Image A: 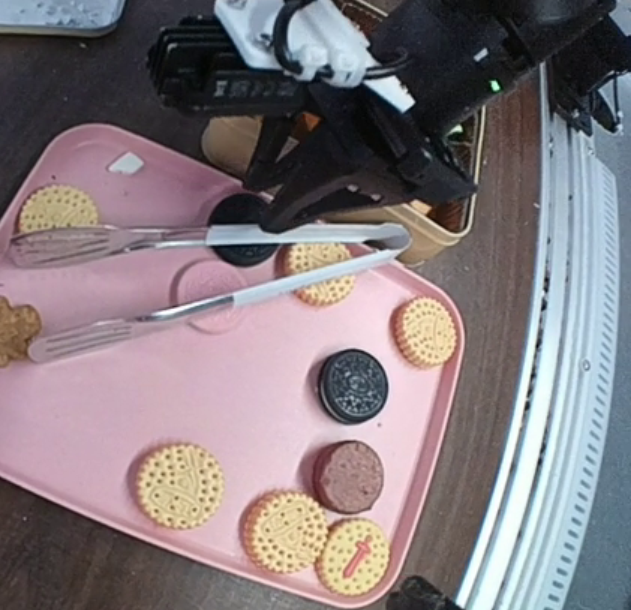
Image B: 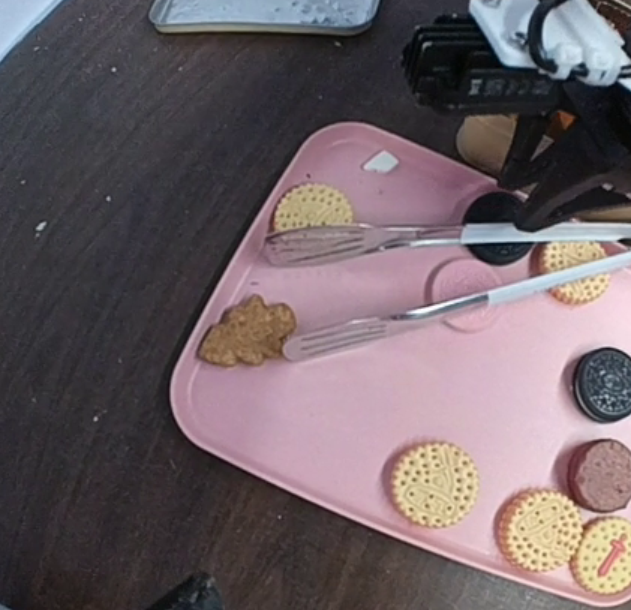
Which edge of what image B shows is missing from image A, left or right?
left
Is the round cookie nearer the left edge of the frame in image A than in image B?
yes
